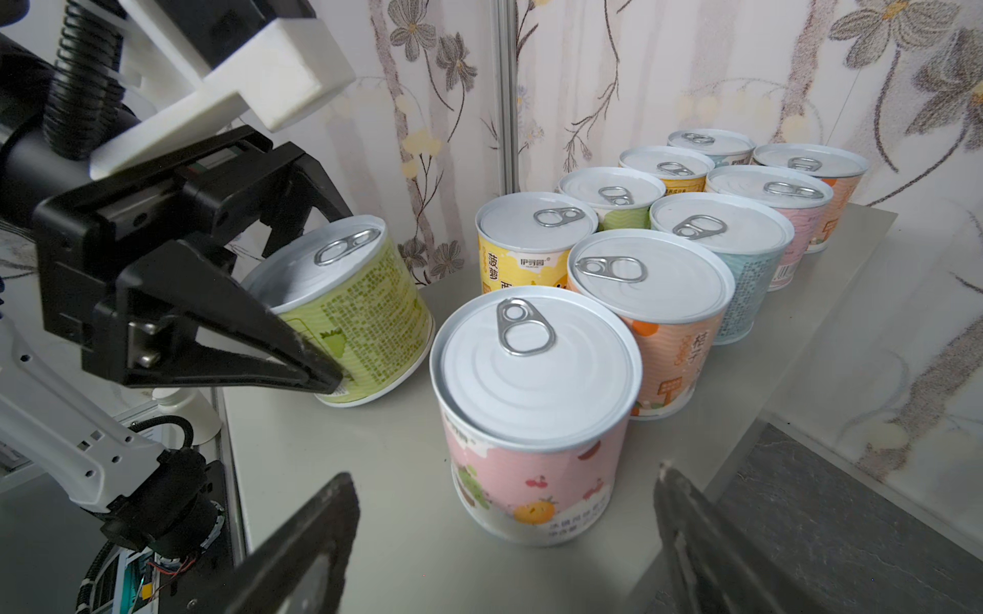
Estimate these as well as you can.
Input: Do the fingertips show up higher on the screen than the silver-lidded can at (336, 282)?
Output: No.
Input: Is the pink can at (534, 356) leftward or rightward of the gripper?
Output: Should be right.
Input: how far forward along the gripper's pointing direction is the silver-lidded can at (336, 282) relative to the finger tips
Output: About 6.9 centimetres along the axis.
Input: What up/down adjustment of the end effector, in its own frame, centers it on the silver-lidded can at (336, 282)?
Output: The gripper should go 2.8 centimetres up.
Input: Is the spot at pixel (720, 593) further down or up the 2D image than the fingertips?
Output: In the 2D image, the spot at pixel (720, 593) appears further down.
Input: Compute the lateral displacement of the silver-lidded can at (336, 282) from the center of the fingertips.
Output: It's 6.8 centimetres left.
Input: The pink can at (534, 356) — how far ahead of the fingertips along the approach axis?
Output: About 4.3 centimetres.
